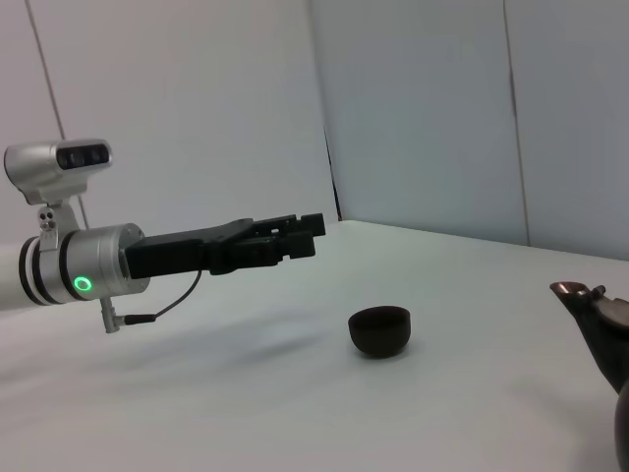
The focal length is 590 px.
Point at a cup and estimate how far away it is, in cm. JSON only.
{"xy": [378, 328], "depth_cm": 47.6}
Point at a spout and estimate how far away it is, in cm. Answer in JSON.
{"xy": [582, 295], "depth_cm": 30.4}
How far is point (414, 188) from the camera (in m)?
0.868
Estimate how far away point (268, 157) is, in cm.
95.0
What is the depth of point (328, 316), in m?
0.592
